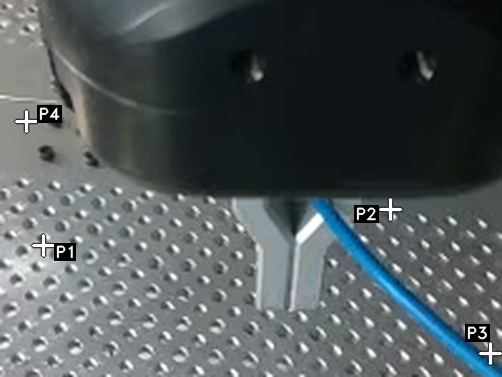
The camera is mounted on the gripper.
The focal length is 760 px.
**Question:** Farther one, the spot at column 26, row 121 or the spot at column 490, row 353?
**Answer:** the spot at column 26, row 121

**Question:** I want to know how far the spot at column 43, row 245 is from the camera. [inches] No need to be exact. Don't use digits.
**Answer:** eighteen inches

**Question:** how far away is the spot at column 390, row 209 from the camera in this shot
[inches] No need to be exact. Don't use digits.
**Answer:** twenty inches

